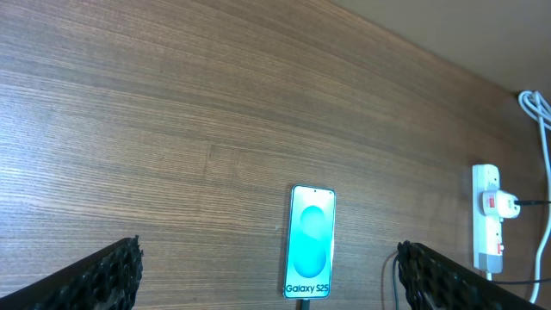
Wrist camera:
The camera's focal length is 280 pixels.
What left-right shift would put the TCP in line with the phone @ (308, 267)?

Right: 44 millimetres

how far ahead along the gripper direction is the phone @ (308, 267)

196 millimetres

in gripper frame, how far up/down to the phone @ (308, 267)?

Down: 223 millimetres

